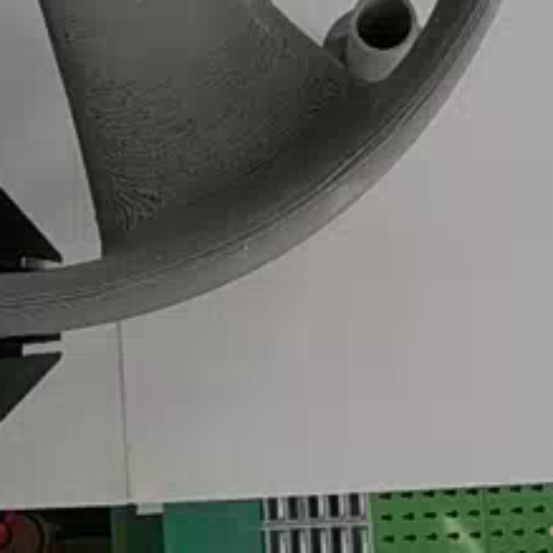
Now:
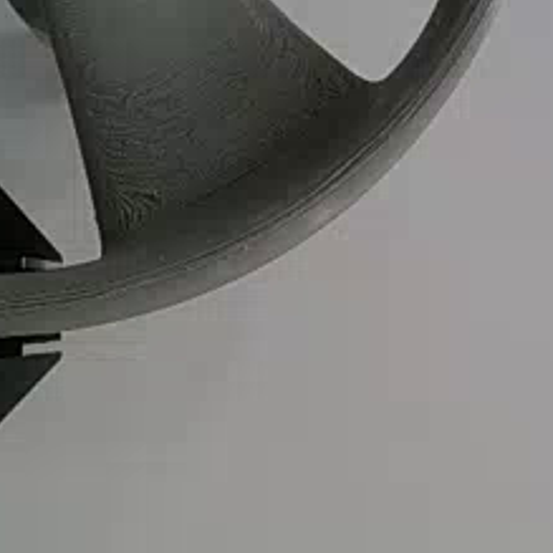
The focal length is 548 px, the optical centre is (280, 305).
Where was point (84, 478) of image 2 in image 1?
[366, 422]
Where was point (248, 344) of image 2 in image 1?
[479, 315]
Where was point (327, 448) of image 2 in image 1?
[545, 389]
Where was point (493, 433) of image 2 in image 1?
out of view
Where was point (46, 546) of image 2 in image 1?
[342, 473]
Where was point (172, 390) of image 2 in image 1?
[426, 353]
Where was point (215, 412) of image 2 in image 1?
[459, 367]
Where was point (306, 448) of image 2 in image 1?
[529, 389]
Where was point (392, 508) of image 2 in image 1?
out of view
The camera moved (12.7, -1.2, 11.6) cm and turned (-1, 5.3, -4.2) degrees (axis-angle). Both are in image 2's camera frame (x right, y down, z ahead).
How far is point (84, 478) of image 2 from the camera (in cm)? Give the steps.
Match in image 1: (366, 422)
Lens distortion: small
Without the rotation = (366, 422) rotated by (1, -5.3, 4.2) degrees = (306, 415)
Disparity in x = 306 - 84 = 222 px
Pixels from centre = 306 - 280 = 26 px
Depth = (focal length · move right - pixels from centre · move ahead) / disparity = (548 · 12.7 - 26 · 11.6) / 222 = (6959.6 - 301.6) / 222 = 6658 / 222 = 30.0 cm
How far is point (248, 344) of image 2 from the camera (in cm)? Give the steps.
Match in image 1: (479, 315)
Lens distortion: small
Without the rotation = (479, 315) rotated by (1, -5.3, 4.2) degrees = (422, 318)
Disparity in x = 422 - 248 = 174 px
Pixels from centre = 422 - 280 = 142 px
Depth = (focal length · move right - pixels from centre · move ahead) / disparity = (548 · 12.7 - 142 · 11.6) / 174 = (6959.6 - 1647.2) / 174 = 5312.4 / 174 = 30.5 cm
